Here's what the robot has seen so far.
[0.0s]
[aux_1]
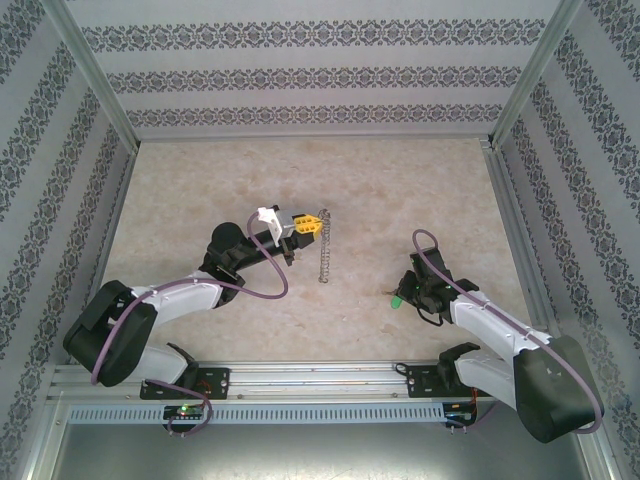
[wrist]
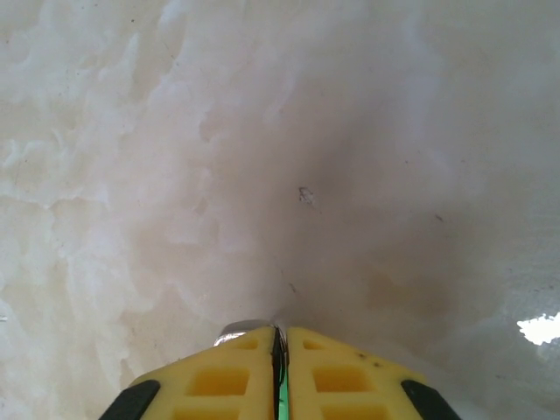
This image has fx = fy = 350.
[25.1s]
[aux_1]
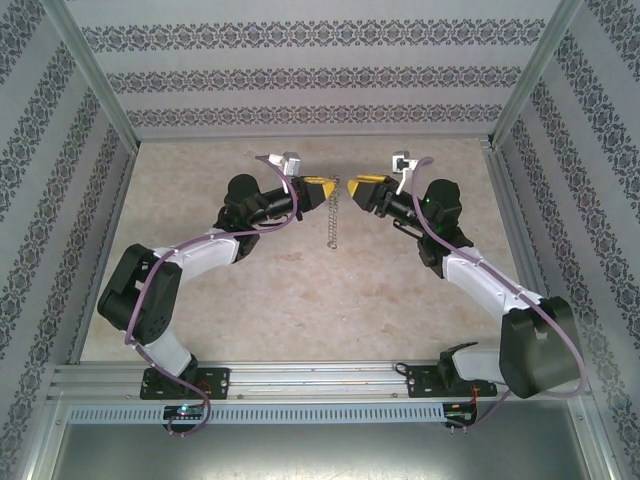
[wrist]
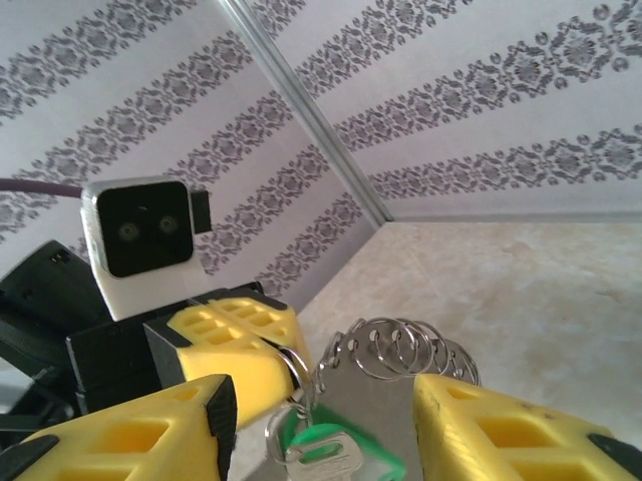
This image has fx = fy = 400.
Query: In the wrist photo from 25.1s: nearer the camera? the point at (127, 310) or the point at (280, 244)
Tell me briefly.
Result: The point at (127, 310), by the look of it.
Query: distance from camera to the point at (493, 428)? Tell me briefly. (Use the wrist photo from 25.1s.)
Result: About 2.8 in.
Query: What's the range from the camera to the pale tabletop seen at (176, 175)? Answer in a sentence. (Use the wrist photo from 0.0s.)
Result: It's roughly 4.3 in from the lens.
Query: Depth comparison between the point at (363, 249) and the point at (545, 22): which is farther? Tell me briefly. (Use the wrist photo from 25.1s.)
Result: the point at (363, 249)
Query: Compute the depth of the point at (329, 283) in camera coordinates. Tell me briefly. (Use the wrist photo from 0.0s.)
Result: Maybe 3.7 in.
